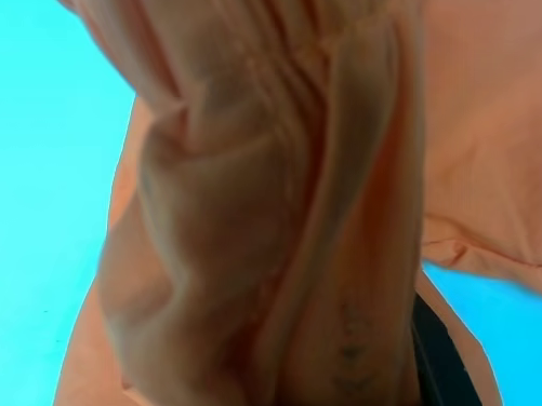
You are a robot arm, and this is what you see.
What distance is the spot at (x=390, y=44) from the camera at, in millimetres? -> about 80 mm
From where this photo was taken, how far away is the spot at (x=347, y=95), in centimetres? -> about 7.6 cm
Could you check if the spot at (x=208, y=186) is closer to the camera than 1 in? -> no
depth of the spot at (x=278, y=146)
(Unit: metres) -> about 0.073 m
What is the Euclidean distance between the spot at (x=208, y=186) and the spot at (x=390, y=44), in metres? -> about 0.043 m
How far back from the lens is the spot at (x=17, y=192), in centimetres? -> about 20.0 cm
